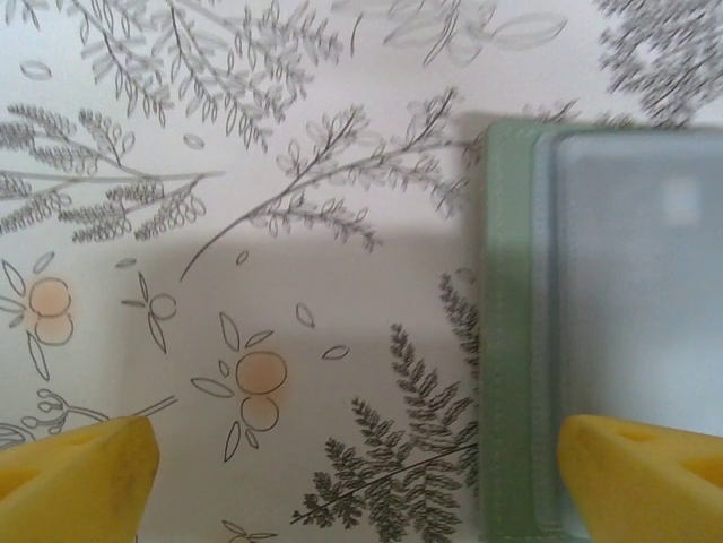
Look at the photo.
The depth of the point at (8, 293) is 113 millimeters.
A string stretched from the point at (678, 226) to the point at (616, 51) would measure 51 millimeters.
As the crow flies, the point at (607, 388) to the point at (493, 444) is 33 millimeters.
Measured in 3D, the distance from the point at (491, 520) to the point at (8, 293) is 135 millimeters.
The point at (616, 51) lies at roughly 121 millimeters from the camera.
In camera coordinates, the point at (491, 520) has a depth of 107 millimeters.
The camera sees the point at (493, 444) at a depth of 109 millimeters.
From the viewpoint of this photo, the point at (120, 114) is 117 millimeters away.
